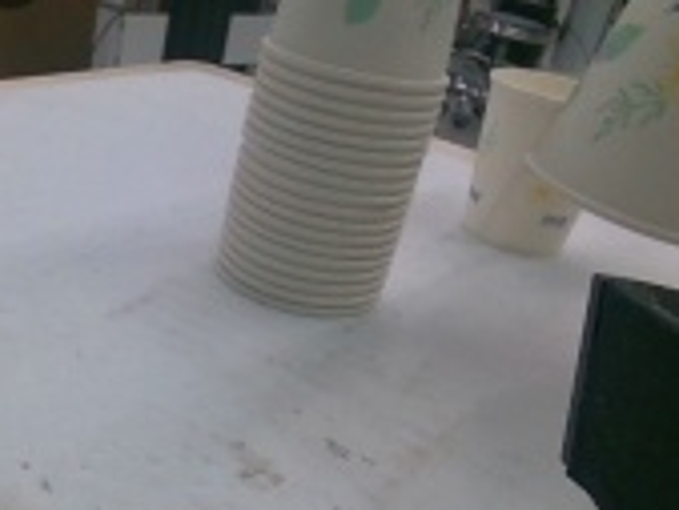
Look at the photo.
1. Compute the norm of the vector from the spot at column 612, row 74 to the spot at column 435, row 150. In metres, please. Answer in a sentence.
distance from the spot at column 612, row 74 to the spot at column 435, row 150 is roughly 0.367 metres
2. If I'm looking through this camera, how far away is the spot at column 327, row 291? In metres, please. Answer in a sentence.
Measured from the camera, the spot at column 327, row 291 is 0.348 metres away.
3. What's the camera's distance to the spot at column 411, row 182? In metres, please. Answer in a sentence.
The camera sees the spot at column 411, row 182 at a depth of 0.349 metres.
4. Estimate the camera's range to the spot at column 419, row 106. In metres, please. Answer in a sentence.
As far as I can tell, the spot at column 419, row 106 is 0.332 metres from the camera.
5. In terms of distance to the camera, which is greater: the spot at column 371, row 351 or the spot at column 435, row 150? Answer in a sentence.
For the spot at column 371, row 351 versus the spot at column 435, row 150, the deeper object is the spot at column 435, row 150.
6. Is the spot at column 612, row 74 less than 0.6 metres away from where the picture was taken? Yes or no?
yes
